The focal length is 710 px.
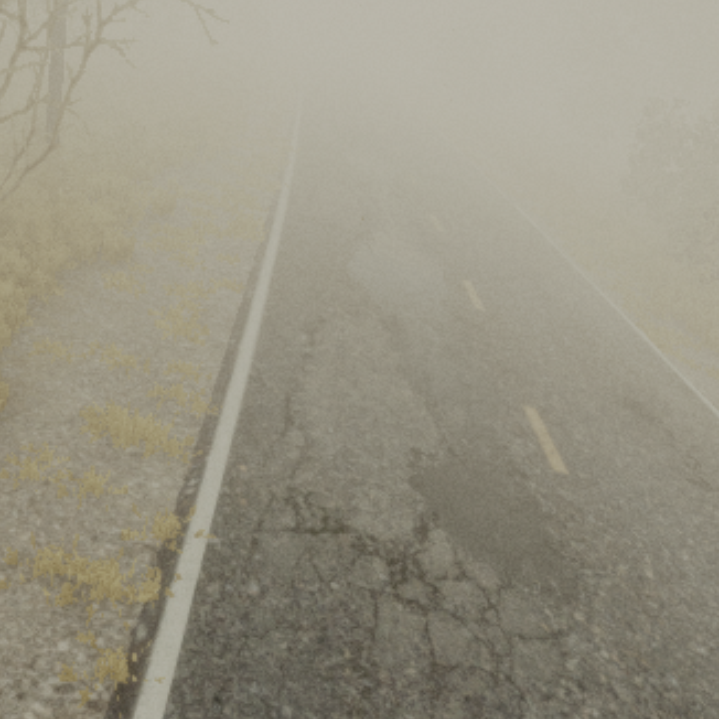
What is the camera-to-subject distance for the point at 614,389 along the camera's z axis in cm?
1097

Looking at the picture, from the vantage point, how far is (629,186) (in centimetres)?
2899

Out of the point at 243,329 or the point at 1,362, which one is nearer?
the point at 1,362

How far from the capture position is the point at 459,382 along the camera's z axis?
30.8 feet

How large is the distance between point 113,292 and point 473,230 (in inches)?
428

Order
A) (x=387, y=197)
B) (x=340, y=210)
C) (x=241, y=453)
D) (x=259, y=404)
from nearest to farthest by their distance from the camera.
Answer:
1. (x=241, y=453)
2. (x=259, y=404)
3. (x=340, y=210)
4. (x=387, y=197)

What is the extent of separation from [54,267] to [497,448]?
5909 millimetres

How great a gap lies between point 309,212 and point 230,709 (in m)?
12.6

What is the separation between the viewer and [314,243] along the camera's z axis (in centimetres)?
1344

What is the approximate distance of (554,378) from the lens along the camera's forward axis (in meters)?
10.6

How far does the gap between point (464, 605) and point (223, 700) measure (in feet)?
7.10

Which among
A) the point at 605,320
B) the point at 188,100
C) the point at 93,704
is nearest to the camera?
the point at 93,704

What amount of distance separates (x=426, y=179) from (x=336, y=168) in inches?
138

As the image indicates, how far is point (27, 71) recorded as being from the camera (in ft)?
64.9

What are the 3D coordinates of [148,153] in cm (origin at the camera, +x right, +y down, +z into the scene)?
(-471, -447, 1579)

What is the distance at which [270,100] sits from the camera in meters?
31.8

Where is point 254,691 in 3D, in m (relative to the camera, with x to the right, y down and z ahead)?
(-0.65, 2.07, 4.12)

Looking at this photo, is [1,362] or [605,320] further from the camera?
[605,320]

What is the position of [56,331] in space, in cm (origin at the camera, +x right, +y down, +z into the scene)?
(-352, -31, 787)

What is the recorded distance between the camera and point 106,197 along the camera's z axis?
11.7 meters

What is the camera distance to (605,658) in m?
5.38

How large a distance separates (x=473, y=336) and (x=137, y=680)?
319 inches

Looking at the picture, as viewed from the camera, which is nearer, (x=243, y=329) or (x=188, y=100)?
(x=243, y=329)
